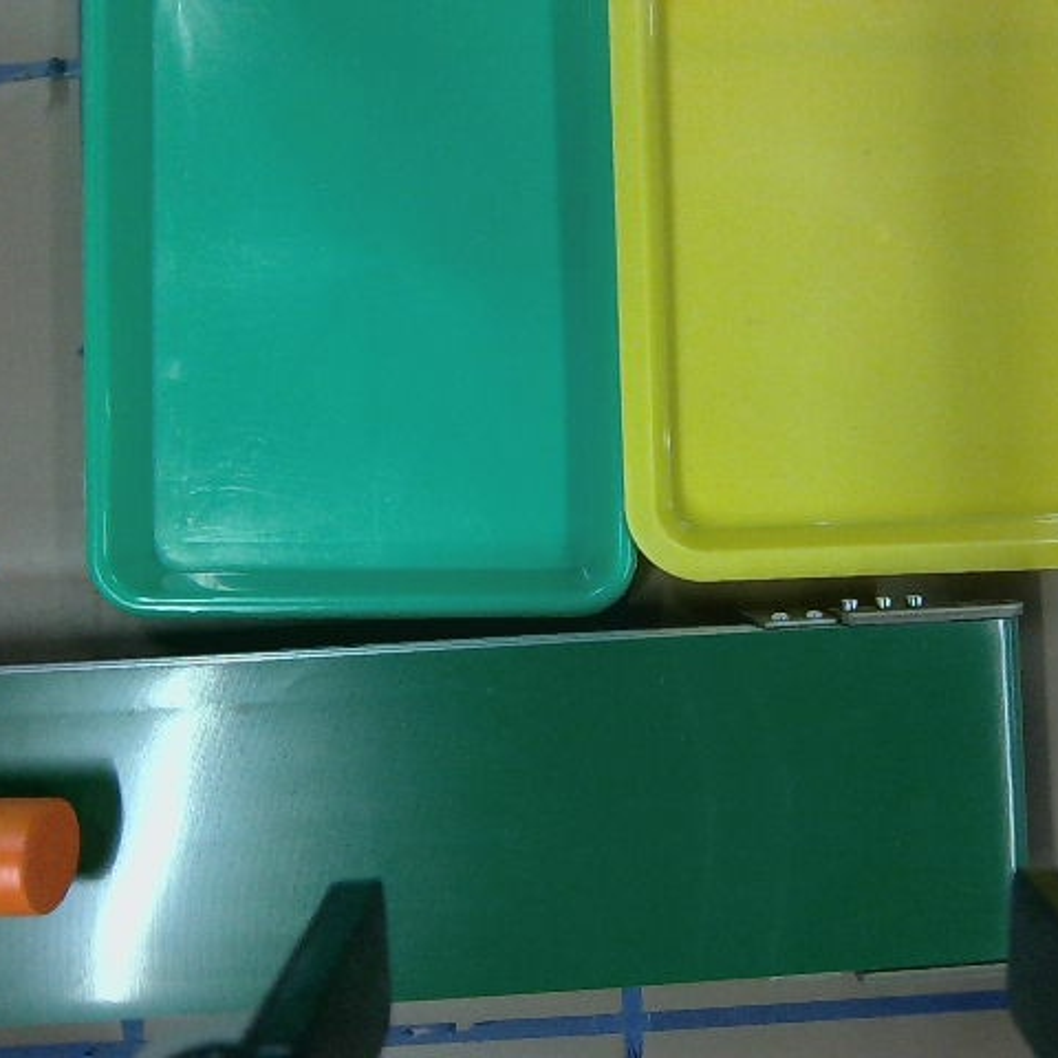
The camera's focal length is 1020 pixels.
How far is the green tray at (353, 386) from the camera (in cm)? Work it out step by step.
Real span ~ 24.5 cm
Opposite edges: (86, 309), (613, 304)
Span in the image = sqrt((613 - 86)**2 + (309 - 304)**2) = 527 px
Depth = focal length * real span / span in the image = 1020 * 24.5 / 527 = 47.4 cm
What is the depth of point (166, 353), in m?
0.490
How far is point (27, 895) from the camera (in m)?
0.401
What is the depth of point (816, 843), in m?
0.441
